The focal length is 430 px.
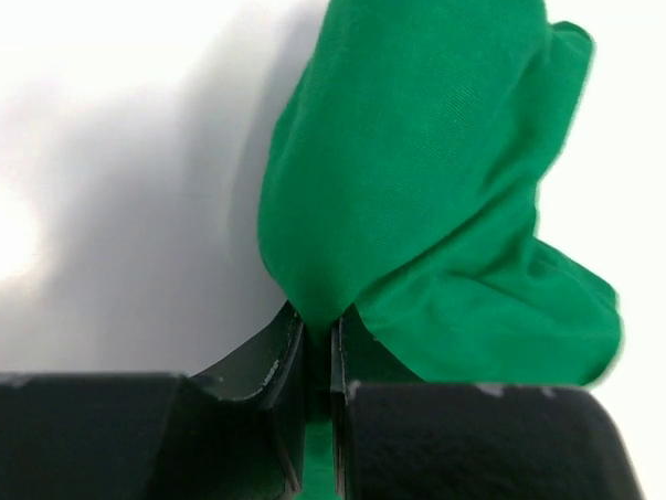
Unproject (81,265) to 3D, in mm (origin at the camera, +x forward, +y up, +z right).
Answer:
(141, -5, -82)

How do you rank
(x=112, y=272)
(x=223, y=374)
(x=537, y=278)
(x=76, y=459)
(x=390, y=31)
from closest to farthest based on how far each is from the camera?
(x=76, y=459) → (x=223, y=374) → (x=390, y=31) → (x=112, y=272) → (x=537, y=278)

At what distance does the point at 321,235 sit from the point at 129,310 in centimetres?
7.7

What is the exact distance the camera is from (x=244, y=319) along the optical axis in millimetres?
169

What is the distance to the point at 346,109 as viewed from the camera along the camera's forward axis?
0.121 metres

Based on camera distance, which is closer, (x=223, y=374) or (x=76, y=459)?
(x=76, y=459)

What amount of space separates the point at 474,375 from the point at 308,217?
0.414ft

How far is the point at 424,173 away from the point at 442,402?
0.103m

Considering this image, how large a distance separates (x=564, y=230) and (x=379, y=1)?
7.64 inches

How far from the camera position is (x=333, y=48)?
0.124 meters

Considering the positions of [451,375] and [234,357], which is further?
[451,375]

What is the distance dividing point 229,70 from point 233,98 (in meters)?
0.010

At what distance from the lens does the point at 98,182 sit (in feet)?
0.464

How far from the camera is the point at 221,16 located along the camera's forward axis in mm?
154

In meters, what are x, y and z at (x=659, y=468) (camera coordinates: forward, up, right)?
(0.339, -0.175, 0.261)

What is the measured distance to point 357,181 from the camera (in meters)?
0.122

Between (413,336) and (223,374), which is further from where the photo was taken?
(413,336)

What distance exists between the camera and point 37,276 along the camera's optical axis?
0.136 meters

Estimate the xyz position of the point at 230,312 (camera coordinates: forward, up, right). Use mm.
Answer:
(166, -24, -39)

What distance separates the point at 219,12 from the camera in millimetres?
154

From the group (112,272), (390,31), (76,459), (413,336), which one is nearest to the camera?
(76,459)

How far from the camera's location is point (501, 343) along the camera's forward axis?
20.5 cm

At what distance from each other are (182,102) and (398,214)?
0.283ft
